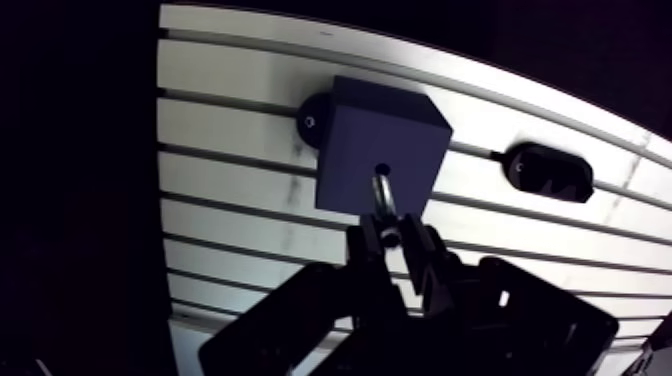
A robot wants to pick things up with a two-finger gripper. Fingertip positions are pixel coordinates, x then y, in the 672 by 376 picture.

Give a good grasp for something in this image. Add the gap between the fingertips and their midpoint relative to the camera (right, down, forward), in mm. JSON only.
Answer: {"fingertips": [[550, 138], [553, 201]], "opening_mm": 69, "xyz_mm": [210, -19, 304]}

